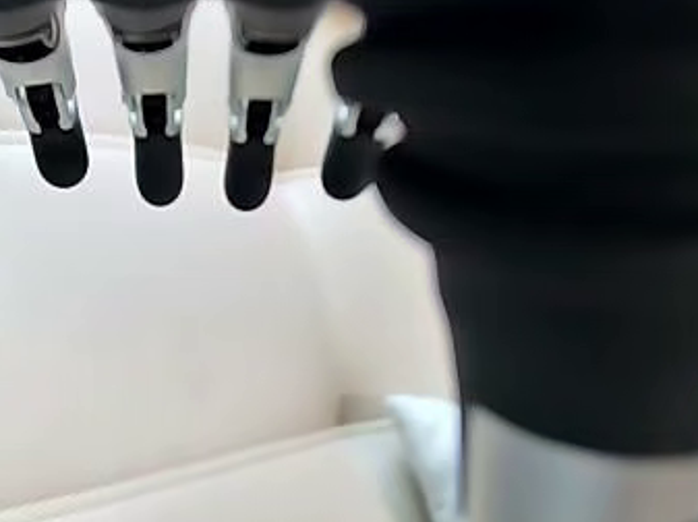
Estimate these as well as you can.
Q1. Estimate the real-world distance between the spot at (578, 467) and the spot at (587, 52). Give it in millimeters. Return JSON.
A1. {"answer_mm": 42}

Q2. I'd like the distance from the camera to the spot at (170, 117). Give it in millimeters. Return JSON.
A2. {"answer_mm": 178}

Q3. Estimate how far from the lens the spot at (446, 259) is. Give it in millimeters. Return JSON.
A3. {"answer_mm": 68}

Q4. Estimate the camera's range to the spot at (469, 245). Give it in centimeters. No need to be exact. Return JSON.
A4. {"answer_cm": 6}

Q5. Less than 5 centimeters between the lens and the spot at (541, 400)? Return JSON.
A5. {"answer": false}

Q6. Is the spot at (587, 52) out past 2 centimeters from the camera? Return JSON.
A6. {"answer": true}

